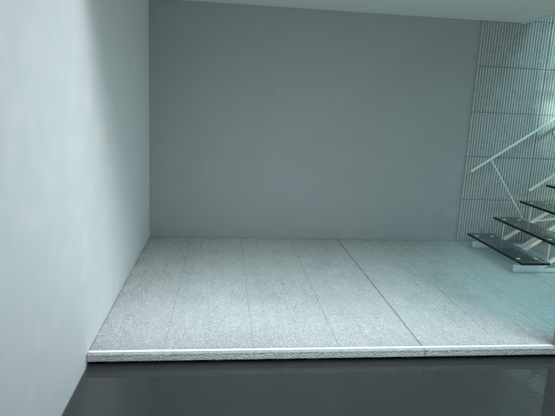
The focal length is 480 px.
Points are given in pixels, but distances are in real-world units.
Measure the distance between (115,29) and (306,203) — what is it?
224cm

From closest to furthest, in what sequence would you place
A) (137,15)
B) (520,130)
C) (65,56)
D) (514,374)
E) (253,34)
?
(65,56) < (514,374) < (137,15) < (253,34) < (520,130)

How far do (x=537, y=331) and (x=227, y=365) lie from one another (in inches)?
70.3

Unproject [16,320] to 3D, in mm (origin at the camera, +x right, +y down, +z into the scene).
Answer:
(-815, 403, 1501)

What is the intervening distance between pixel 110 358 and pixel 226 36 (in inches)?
107

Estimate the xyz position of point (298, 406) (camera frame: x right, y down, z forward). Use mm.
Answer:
(90, 931, 2076)

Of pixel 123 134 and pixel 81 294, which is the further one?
pixel 123 134

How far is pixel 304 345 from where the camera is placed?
97.5 inches

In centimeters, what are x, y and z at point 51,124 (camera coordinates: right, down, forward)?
(-83, -25, 177)

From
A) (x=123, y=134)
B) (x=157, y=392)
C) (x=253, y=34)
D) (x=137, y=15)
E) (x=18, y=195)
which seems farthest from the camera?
(x=253, y=34)

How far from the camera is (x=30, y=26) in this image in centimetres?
156

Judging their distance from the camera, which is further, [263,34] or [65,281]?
[263,34]

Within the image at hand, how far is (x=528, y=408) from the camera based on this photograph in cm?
214

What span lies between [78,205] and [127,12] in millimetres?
1537

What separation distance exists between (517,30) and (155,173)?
3426mm

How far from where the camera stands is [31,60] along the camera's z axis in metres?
1.57

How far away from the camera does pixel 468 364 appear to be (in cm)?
248

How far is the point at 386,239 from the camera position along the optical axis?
14.8ft

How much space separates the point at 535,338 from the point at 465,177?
2046 mm

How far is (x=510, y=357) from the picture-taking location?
257 cm

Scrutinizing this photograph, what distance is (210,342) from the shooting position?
247 centimetres

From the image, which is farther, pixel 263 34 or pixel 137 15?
pixel 263 34

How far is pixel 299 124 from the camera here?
4.20 m
